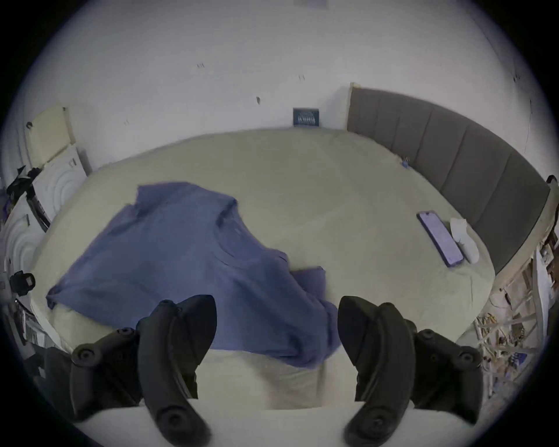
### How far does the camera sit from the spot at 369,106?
63.5 cm

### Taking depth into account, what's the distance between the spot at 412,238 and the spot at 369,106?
76.0 cm

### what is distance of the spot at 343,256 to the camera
26.2 cm

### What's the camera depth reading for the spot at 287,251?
27.2 cm

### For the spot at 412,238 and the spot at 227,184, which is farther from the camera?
The spot at 227,184

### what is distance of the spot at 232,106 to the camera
82.5 cm

